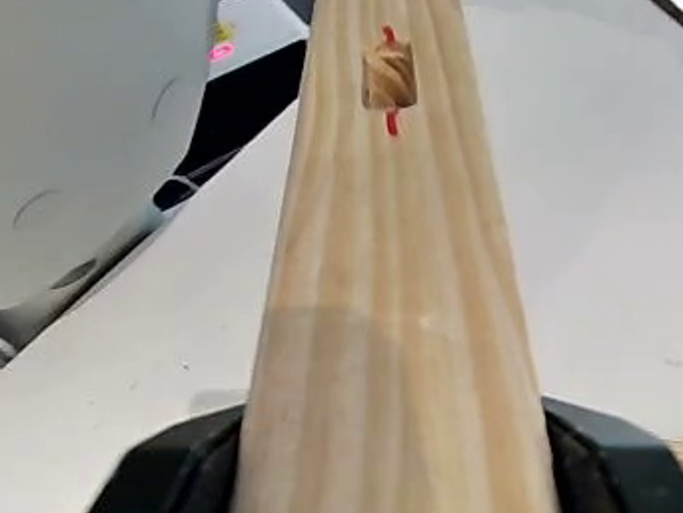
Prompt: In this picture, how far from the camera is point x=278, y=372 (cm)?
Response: ~9 cm

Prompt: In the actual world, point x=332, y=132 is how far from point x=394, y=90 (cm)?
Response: ~2 cm

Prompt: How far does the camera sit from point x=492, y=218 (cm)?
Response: ~11 cm

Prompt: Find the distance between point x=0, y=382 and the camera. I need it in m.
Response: ~0.29 m

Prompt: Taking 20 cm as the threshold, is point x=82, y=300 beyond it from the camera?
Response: Yes

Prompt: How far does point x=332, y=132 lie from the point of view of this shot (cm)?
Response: ~13 cm

